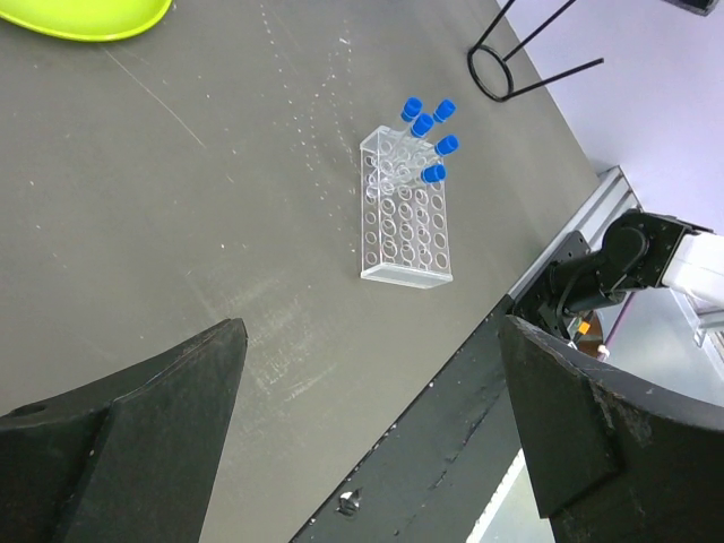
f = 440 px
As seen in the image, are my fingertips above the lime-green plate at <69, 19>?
no
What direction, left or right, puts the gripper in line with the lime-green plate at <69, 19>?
left
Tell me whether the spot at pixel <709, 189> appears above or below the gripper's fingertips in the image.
above
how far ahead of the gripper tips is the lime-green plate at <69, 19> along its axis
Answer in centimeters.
23.3
